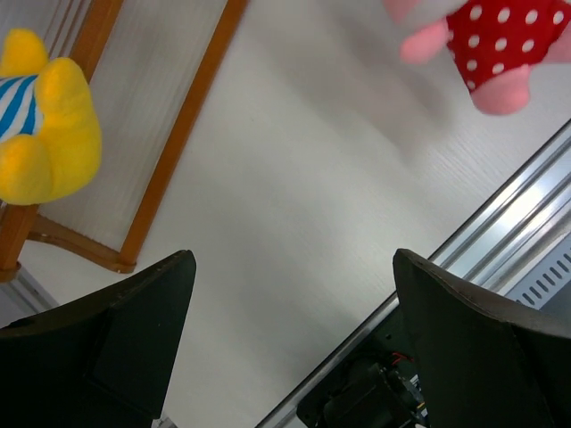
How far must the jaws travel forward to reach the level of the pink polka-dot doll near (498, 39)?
19.5 centimetres along the approach axis.
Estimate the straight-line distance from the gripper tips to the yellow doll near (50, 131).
About 19.1 centimetres.
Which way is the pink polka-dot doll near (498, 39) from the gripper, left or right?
Right, as far as I can tell.
